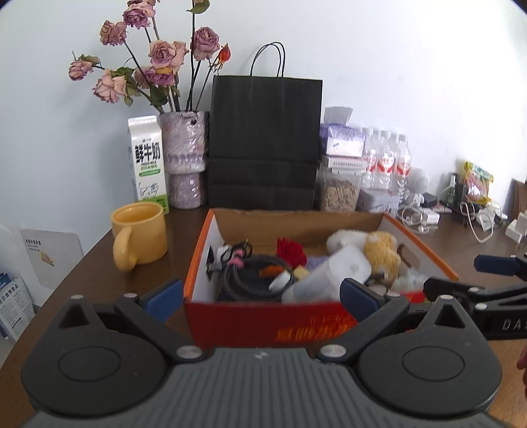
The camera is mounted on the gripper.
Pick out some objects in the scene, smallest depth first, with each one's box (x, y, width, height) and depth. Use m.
1. red cardboard box: [184, 209, 275, 139]; 0.214 m
2. black coiled hose: [222, 254, 73, 48]; 0.274 m
3. red fabric flower: [277, 238, 30, 31]; 0.333 m
4. plush toy: [364, 231, 37, 50]; 0.340 m
5. yellow mug: [111, 202, 57, 70]; 0.342 m
6. plush toy: [326, 229, 43, 26]; 0.381 m
7. milk carton: [128, 116, 41, 98]; 0.476 m
8. flower vase: [159, 111, 50, 98]; 0.510 m
9. purple tissue pack: [320, 124, 46, 34]; 0.511 m
10. black paper bag: [208, 42, 114, 167]; 0.537 m
11. clear plastic food jar: [320, 168, 42, 44]; 0.575 m
12. clear water bottle: [392, 135, 20, 64]; 0.618 m
13. clear water bottle: [375, 130, 20, 60]; 0.622 m
14. clear water bottle: [362, 128, 15, 61]; 0.623 m

